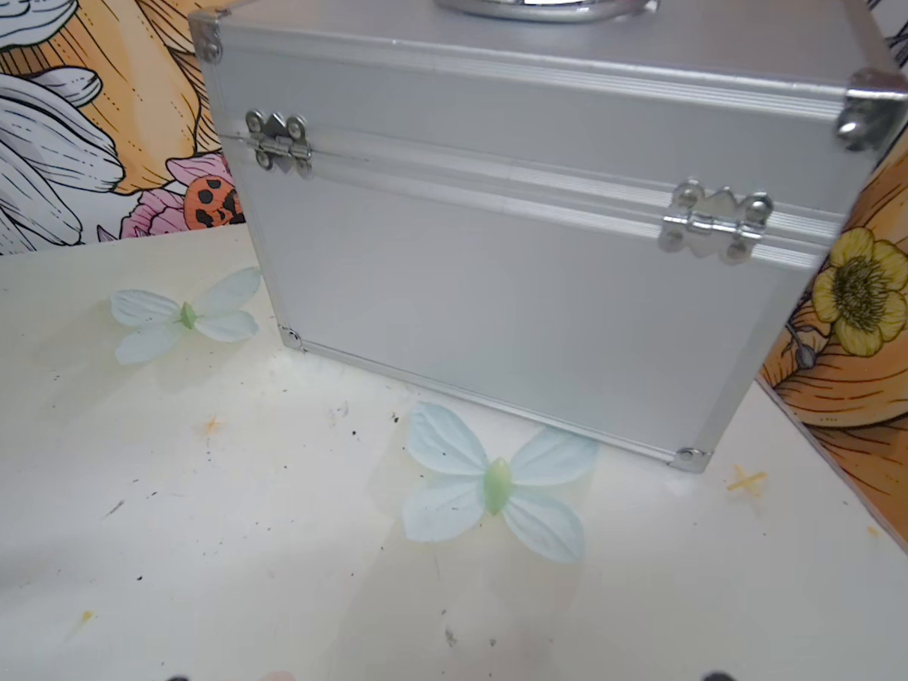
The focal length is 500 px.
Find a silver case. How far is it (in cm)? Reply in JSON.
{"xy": [517, 250], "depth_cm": 21.6}
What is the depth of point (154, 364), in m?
0.32
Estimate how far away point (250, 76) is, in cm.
21.4
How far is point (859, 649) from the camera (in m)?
0.21
